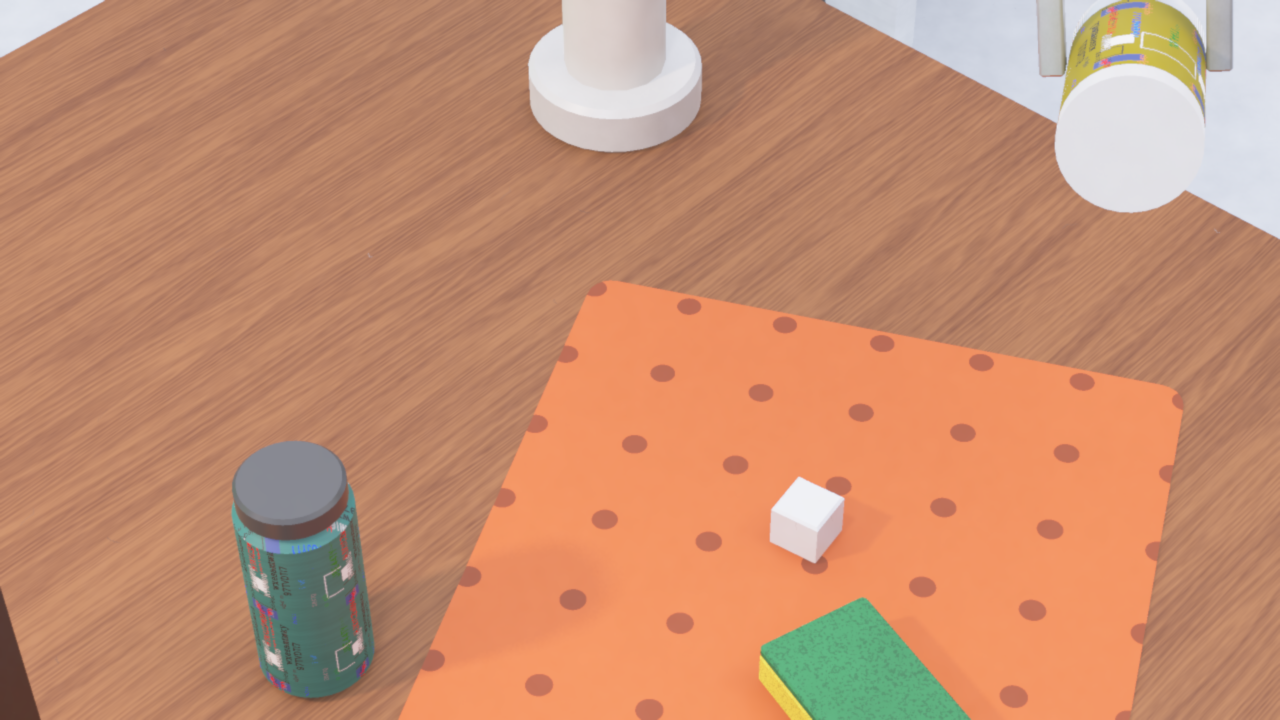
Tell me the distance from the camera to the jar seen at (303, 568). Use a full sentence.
The distance between the lens and the jar seen at (303, 568) is 1145 mm.
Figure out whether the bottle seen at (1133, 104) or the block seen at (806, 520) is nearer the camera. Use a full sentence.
The nearer to the camera, of the block seen at (806, 520) and the bottle seen at (1133, 104), is the bottle.
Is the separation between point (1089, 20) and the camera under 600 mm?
no
